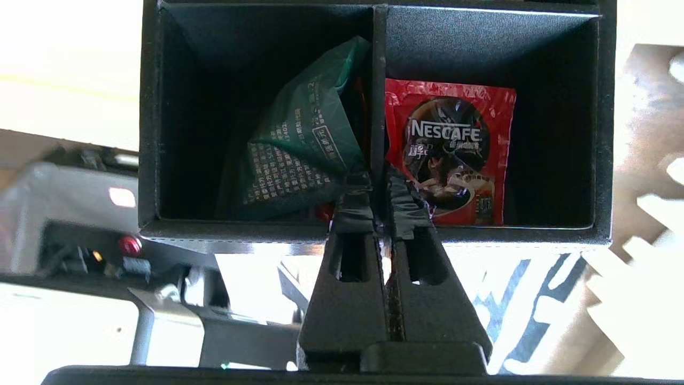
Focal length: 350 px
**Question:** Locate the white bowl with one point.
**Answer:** not in the image

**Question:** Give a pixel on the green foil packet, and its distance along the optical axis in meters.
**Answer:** [299, 155], 0.172 m

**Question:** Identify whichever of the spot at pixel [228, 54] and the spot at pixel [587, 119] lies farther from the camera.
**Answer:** the spot at pixel [228, 54]

